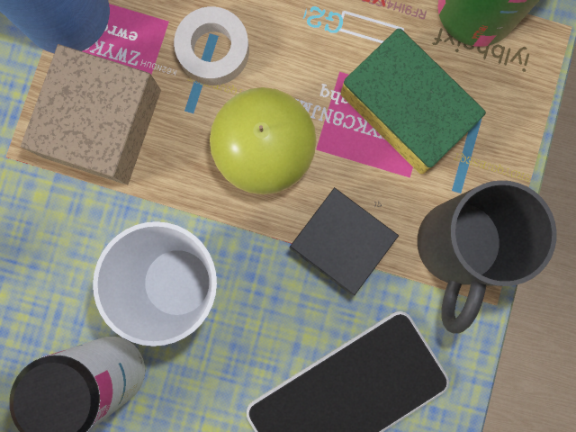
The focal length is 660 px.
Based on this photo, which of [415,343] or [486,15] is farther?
[415,343]

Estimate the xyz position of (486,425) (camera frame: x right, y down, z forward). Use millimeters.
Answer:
(384, 405, 1272)

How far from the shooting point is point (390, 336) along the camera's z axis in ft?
1.68

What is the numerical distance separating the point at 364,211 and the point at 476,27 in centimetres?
16.4

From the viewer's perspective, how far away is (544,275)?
51.17 inches

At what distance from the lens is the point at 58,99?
48.7 centimetres

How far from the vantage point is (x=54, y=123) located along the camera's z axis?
0.48m

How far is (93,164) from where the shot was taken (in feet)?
1.58

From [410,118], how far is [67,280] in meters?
0.30

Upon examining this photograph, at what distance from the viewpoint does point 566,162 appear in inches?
52.02

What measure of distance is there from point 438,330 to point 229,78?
0.856 ft

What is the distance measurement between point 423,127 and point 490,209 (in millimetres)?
82

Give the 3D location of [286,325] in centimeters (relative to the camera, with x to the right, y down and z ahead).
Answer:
(-0.1, 8.6, 51.9)

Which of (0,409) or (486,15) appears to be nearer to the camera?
(486,15)

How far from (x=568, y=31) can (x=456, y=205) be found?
0.22 meters

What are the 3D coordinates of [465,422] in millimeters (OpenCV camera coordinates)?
(139, 161, 513)

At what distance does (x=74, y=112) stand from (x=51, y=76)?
1.25 inches

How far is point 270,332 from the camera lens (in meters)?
0.52

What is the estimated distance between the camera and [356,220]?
49.4cm

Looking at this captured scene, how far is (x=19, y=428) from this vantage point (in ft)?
1.26
